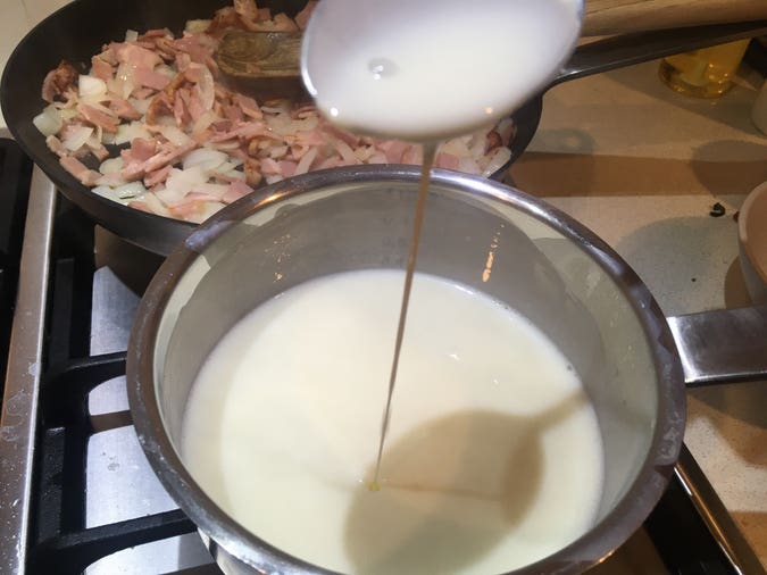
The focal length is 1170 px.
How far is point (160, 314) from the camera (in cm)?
37.6
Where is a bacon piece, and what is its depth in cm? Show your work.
Location: (156, 161)
Endpoints: (121, 175), (197, 144)
Span in pixels = sqrt((197 - 121)^2 + (175 - 144)^2) = 82 px
True span ≈ 3.7 cm
Depth = focal length * true span / span in pixels = 1170 * 3.7 / 82 = 52.8 cm
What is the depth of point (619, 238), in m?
0.53
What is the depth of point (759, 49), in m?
0.61
